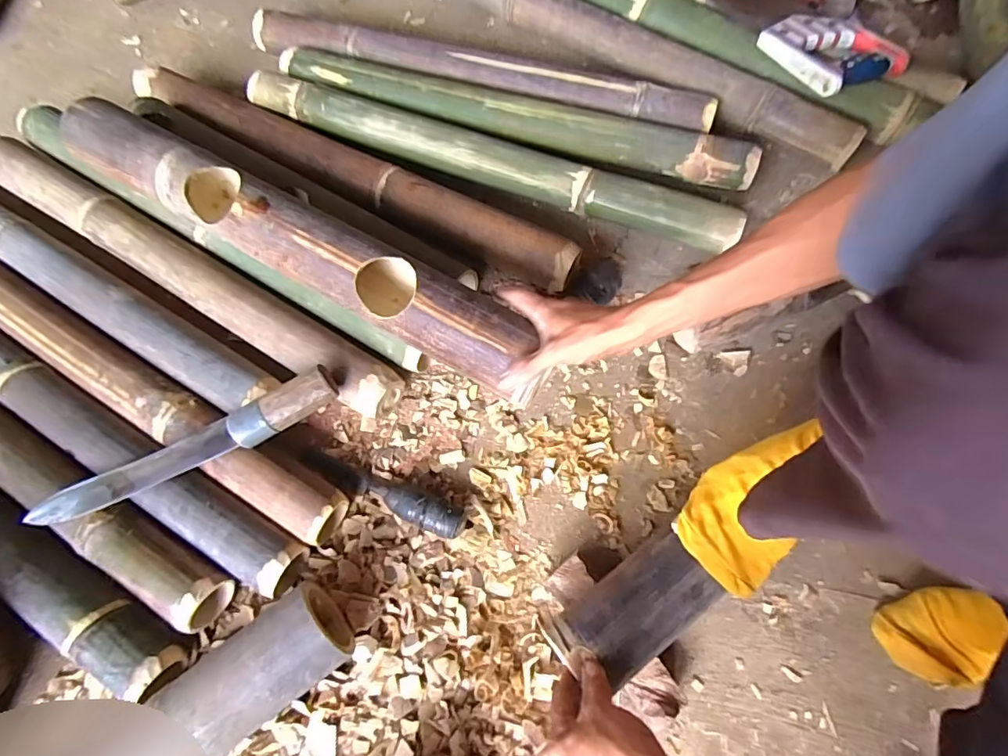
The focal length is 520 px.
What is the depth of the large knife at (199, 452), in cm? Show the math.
Edge pixels: (31, 525), (332, 380)
Physical size parallel to the image plane: about 33.4 cm
Size in the image = sqrt((332 - 31)^2 + (525 - 380)^2) = 334 px
Distance from the camera = focal length * physical size / size in the image = 520 * 33.4 / 334 = 52.0 cm
